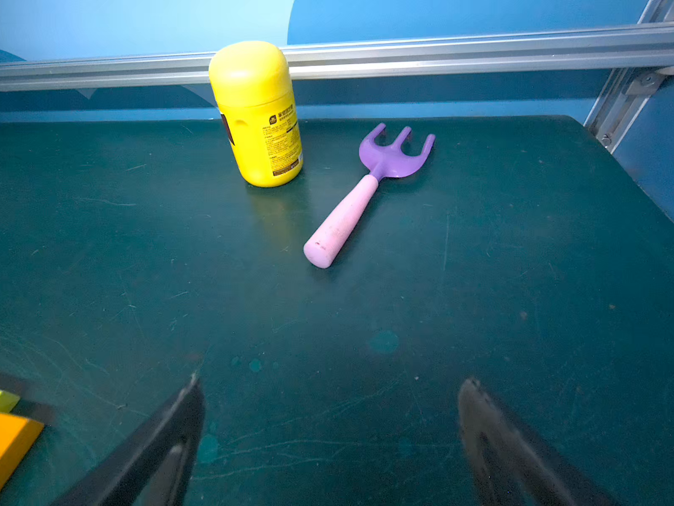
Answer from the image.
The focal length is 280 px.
[request] Could you check which is nearer to the camera, pixel 579,353 or pixel 441,205?
[reply] Pixel 579,353.
[request] Could you check which is nearer to the camera, pixel 298,207 or pixel 412,247?
[reply] Pixel 412,247.
[request] Could you check which is nearer to the camera, pixel 411,358 or pixel 319,269?
[reply] Pixel 411,358.
[request] Estimate the real-world distance between pixel 412,247 and pixel 298,27. Round it. Spell it out.
[reply] Twenty-eight centimetres.
